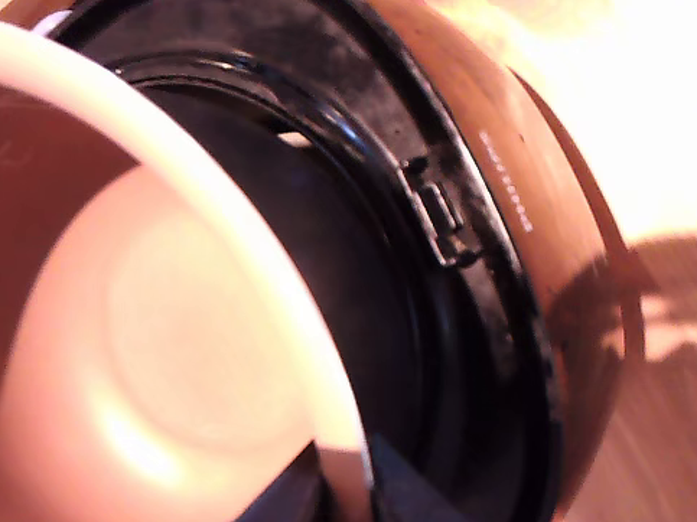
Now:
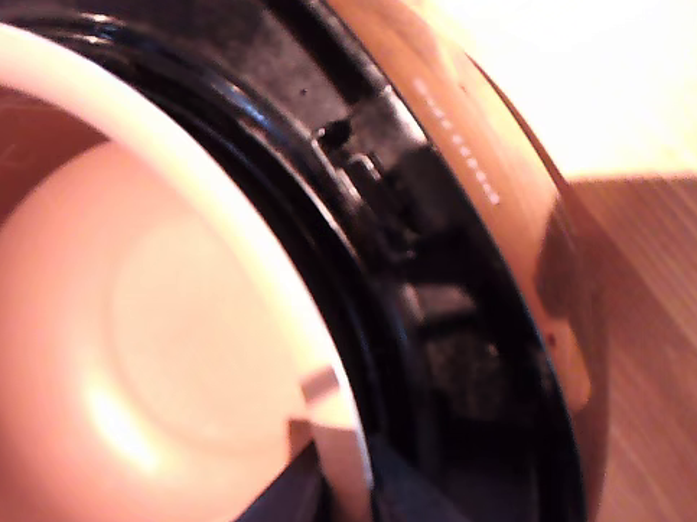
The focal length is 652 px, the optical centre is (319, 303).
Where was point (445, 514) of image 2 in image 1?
on the gripper
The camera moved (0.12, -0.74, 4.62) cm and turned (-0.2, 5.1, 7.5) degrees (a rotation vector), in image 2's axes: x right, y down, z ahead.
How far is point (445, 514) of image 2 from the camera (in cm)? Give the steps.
Same point in image 1: it moves with the camera, so can't triangulate
Depth by eye ≈ 9.6 cm
